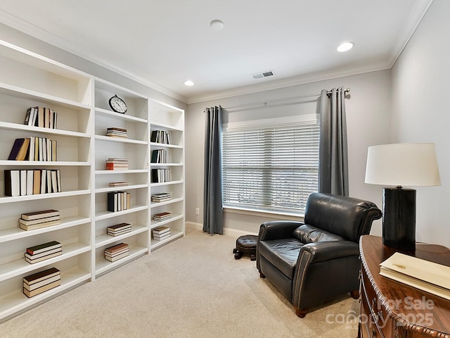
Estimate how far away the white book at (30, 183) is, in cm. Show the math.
Opposite edges: (30, 170), (29, 195)
Real size ≈ 22.9 cm
Size in pixels = √((30 - 29)² + (195 - 170)²) = 25 px
Focal length ≈ 220 px
Depth = focal length · real size / size in pixels = 220 · 22.9 / 25 = 201.5 cm
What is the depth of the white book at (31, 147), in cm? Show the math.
Opposite edges: (33, 136), (30, 161)
Real size ≈ 22.7 cm
Size in pixels = √((33 - 30)² + (161 - 136)²) = 25 px
Depth = focal length · real size / size in pixels = 220 · 22.7 / 25 = 199.8 cm
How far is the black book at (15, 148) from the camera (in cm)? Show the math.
Opposite edges: (20, 138), (11, 160)
Real size ≈ 22.0 cm
Size in pixels = √((20 - 11)² + (160 - 138)²) = 24 px
Depth = focal length · real size / size in pixels = 220 · 22.0 / 24 = 201.7 cm
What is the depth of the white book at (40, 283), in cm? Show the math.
Opposite edges: (24, 287), (60, 278)
Real size ≈ 35.6 cm
Size in pixels = √((60 - 24)² + (287 - 278)²) = 37 px
Depth = focal length · real size / size in pixels = 220 · 35.6 / 37 = 211.7 cm
